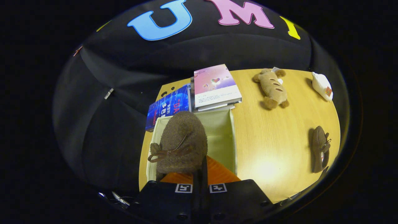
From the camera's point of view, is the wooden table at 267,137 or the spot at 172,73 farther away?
spot at 172,73
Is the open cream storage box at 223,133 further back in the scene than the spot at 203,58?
Nope.
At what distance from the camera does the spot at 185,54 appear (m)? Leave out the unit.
0.491
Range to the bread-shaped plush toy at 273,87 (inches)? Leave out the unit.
12.5
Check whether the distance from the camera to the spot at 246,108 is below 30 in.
Yep.
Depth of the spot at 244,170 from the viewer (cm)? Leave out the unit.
27.9
